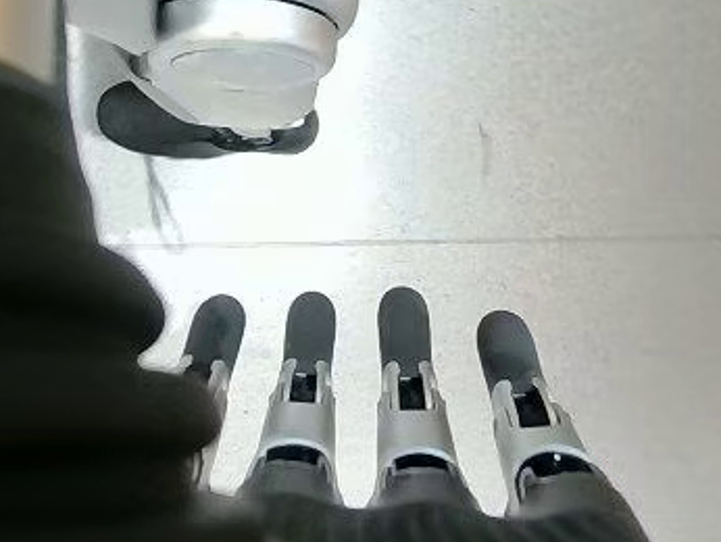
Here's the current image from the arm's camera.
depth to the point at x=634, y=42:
49.1 centimetres
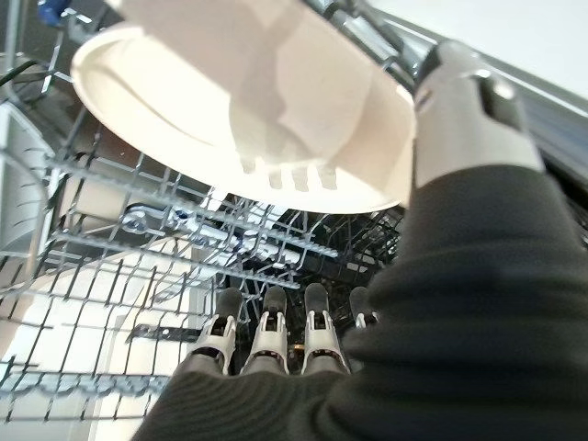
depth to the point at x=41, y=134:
20.1 centimetres
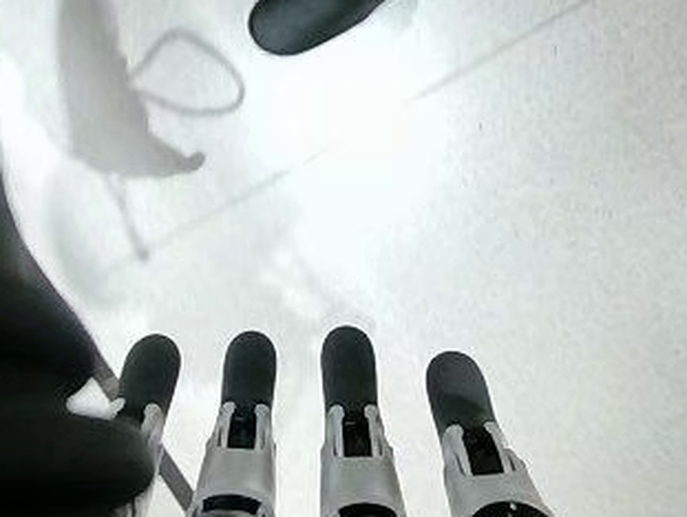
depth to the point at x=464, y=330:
55.3 centimetres
